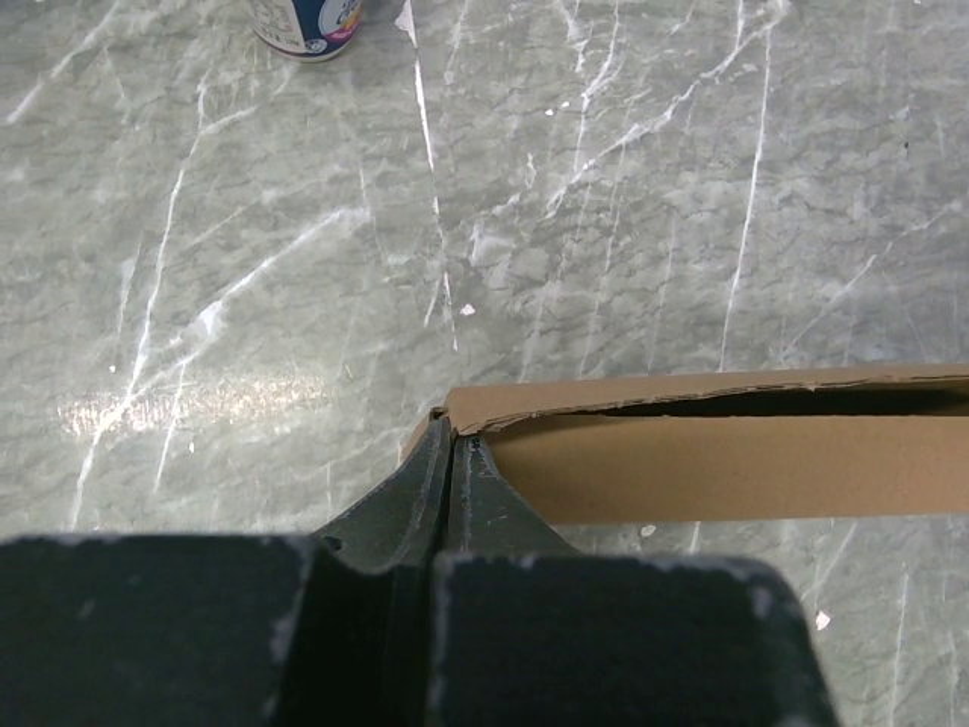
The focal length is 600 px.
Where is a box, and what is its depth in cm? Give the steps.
Position in the image: (836, 443)
Opposite edges: (699, 376), (704, 520)
Apparent size = √((704 - 699)² + (520 - 376)²) = 144 px
Real size ≈ 4.3 cm
Distance = focal length × real size / apparent size = 600 × 4.3 / 144 = 17.9 cm
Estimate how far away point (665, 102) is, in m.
0.34
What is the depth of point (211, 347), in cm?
27.3
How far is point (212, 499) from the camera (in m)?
0.26
